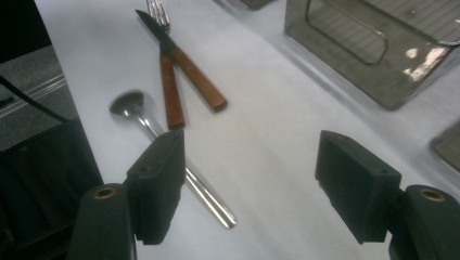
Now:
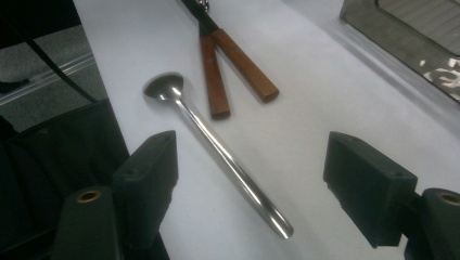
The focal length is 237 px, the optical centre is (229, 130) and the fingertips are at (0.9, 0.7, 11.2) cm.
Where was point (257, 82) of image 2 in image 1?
[208, 95]
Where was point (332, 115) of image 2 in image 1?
[274, 119]
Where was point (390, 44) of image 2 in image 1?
[324, 54]
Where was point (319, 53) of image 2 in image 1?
[265, 65]
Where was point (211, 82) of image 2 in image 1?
[168, 97]
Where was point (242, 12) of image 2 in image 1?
[199, 30]
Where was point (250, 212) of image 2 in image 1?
[198, 208]
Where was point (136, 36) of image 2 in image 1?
[103, 57]
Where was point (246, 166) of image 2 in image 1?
[199, 169]
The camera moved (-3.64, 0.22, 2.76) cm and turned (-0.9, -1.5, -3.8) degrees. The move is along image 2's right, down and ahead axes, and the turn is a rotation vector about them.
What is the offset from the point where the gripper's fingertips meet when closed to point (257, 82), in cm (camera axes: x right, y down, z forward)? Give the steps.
Same point in image 1: (208, 95)
Lens distortion: small
With the camera's turn undone = (208, 95) rotated by (0.9, 1.5, 3.8) degrees = (217, 90)
Parallax in x = 217 − 257 = -40 px
Pixels from centre = 217 − 229 = -12 px
Depth = (focal length × move right − pixels from centre × move ahead) ÷ parallax = (237 × (-3.64) − (-12) × 2.76) ÷ (-40) = (-862.68 − (-33.12)) ÷ (-40) = -829.56 ÷ (-40) = 20.7 cm
Right of the camera = (x − centre x) × depth ÷ focal length = (257 − 229) × 20.7 ÷ 237 = 2.4 cm
Down from the camera = (y − centre y) × depth ÷ focal length = (82 − 130) × 20.7 ÷ 237 = -4.2 cm
Offset = (right, down, depth) − fingertips = (2.4, -4.2, 20.7) − (0.9, 0.7, 11.2) = (1.5, -4.9, 9.5) cm
Is that point where the fingertips would close? no
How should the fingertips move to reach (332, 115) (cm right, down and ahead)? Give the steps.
Same point in image 1: (274, 119)
Lens distortion: small
With the camera's turn undone = (274, 119) rotated by (0.9, 1.5, 3.8) degrees = (281, 118)
Parallax in x = 281 − 332 = -51 px
Pixels from centre = 281 − 229 = 52 px
Depth = (focal length × move right − pixels from centre × move ahead) ÷ parallax = (237 × (-3.64) − 52 × 2.76) ÷ (-51) = (-862.68 − 143.52) ÷ (-51) = -1006.2 ÷ (-51) = 19.7 cm
Right of the camera = (x − centre x) × depth ÷ focal length = (332 − 229) × 19.7 ÷ 237 = 8.6 cm
Down from the camera = (y − centre y) × depth ÷ focal length = (115 − 130) × 19.7 ÷ 237 = -1.2 cm
Offset = (right, down, depth) − fingertips = (8.6, -1.2, 19.7) − (0.9, 0.7, 11.2) = (7.7, -1.9, 8.5) cm
Is that point where the fingertips would close? no
